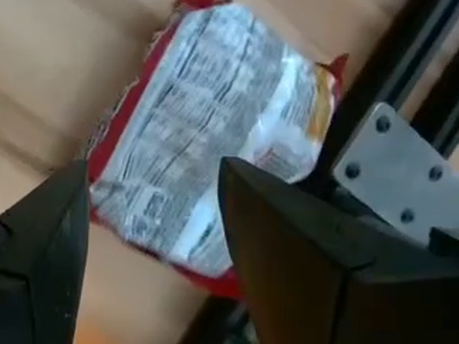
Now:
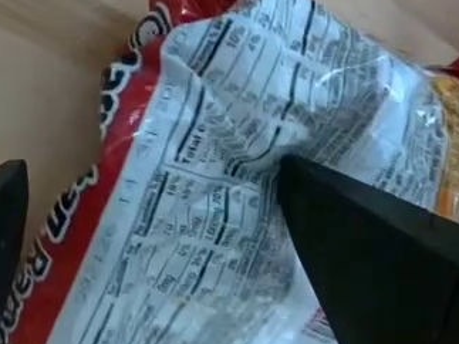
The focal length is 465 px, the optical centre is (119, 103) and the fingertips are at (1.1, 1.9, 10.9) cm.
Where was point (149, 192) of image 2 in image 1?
[162, 90]
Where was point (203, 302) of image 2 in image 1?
[186, 158]
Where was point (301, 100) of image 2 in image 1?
[249, 55]
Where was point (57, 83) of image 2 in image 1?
[117, 43]
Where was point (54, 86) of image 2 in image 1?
[115, 44]
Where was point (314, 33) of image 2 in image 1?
[255, 27]
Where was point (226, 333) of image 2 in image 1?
[194, 181]
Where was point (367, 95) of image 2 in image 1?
[278, 62]
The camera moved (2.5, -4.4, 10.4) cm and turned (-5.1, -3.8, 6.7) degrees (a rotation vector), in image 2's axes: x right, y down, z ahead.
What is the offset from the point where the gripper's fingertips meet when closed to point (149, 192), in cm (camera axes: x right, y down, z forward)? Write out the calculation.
In image 1: (162, 90)
Lens distortion: small
Without the rotation = (162, 90) rotated by (5.1, 3.8, -6.7) degrees = (189, 41)
Shift in y = 41 - 192 = -151 px
Pixels from centre = 41 - 103 = -62 px
Depth = (focal length * move down - pixels from centre * move ahead) / shift = (465 * (-4.4) - (-62) * 10.4) / (-151) = (-2046 - (-644.8)) / (-151) = -1401.2 / (-151) = 9.3 cm
Right of the camera = (x - centre x) * depth / focal length = (149 - 119) * 9.3 / 465 = 0.6 cm
Down from the camera = (y - centre y) * depth / focal length = (192 - 103) * 9.3 / 465 = 1.8 cm
Offset = (right, down, depth) - fingertips = (0.6, 1.8, 9.3) - (1.1, 1.9, 10.9) = (-0.5, -0.1, -1.6) cm
Between the fingers? yes
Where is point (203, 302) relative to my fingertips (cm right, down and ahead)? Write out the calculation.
In image 1: (186, 158)
Lens distortion: small
Without the rotation = (186, 158) rotated by (5.1, 3.8, -6.7) degrees = (221, 107)
Shift in y = 107 - 302 = -195 px
Pixels from centre = 107 - 103 = 4 px
Depth = (focal length * move down - pixels from centre * move ahead) / shift = (465 * (-4.4) - 4 * 10.4) / (-195) = (-2046 - 41.6) / (-195) = -2087.6 / (-195) = 10.7 cm
Right of the camera = (x - centre x) * depth / focal length = (203 - 119) * 10.7 / 465 = 1.9 cm
Down from the camera = (y - centre y) * depth / focal length = (302 - 103) * 10.7 / 465 = 4.6 cm
Offset = (right, down, depth) - fingertips = (1.9, 4.6, 10.7) - (1.1, 1.9, 10.9) = (0.8, 2.7, -0.2) cm
Between the fingers? no
